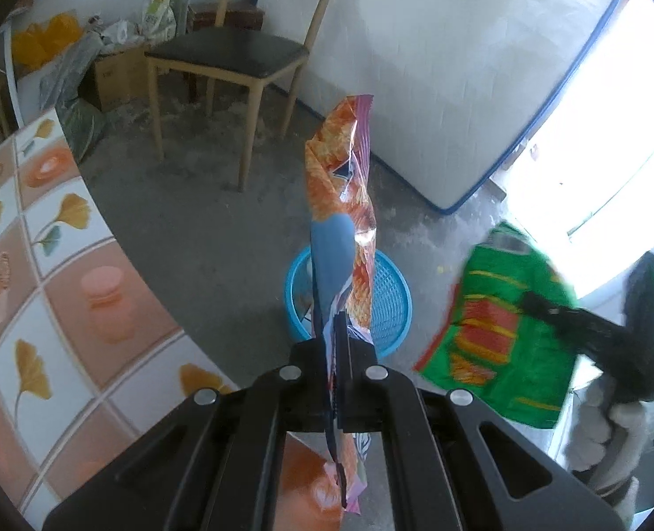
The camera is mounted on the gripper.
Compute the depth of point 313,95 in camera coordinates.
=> 107.0 cm
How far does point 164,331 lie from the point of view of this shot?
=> 15.1 cm
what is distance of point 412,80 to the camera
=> 78.6 cm
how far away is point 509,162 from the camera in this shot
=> 145.2 cm
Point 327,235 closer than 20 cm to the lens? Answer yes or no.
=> yes
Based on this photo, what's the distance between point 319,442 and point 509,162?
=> 191.6 cm
